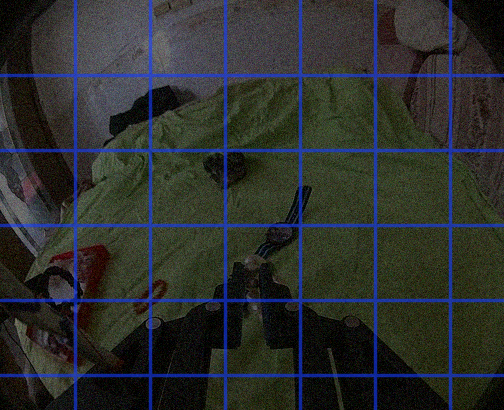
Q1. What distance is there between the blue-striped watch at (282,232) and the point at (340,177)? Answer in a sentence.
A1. The real-world distance between the blue-striped watch at (282,232) and the point at (340,177) is approximately 0.165 m.

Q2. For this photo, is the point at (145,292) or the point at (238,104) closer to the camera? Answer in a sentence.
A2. Between the point at (145,292) and the point at (238,104), the one that comes first in depth is the point at (145,292).

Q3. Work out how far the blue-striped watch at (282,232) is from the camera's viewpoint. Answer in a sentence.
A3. The blue-striped watch at (282,232) appears at a camera distance of 0.282 m.

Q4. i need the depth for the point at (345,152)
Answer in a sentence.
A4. Looking through the camera, the point at (345,152) is about 0.344 m away.

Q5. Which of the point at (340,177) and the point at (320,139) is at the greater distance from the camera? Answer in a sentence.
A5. Of the pair the point at (340,177) and the point at (320,139), the one farther out is the point at (320,139).

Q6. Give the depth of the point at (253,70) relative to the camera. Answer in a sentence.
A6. The point at (253,70) lies at roughly 0.598 m from the camera.

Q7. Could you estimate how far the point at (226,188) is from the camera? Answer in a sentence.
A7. The range from the camera to the point at (226,188) is 0.401 m.

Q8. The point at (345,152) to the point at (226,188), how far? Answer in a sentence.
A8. As the crow flies, the point at (345,152) to the point at (226,188) is 0.259 m.

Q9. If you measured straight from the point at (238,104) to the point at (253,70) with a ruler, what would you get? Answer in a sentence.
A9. The 3D distance between the point at (238,104) and the point at (253,70) comes to 0.324 m.

